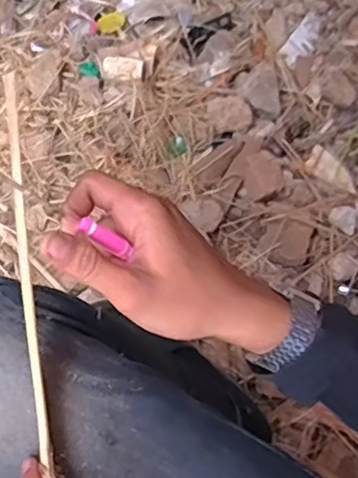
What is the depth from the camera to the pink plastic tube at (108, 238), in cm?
37.2
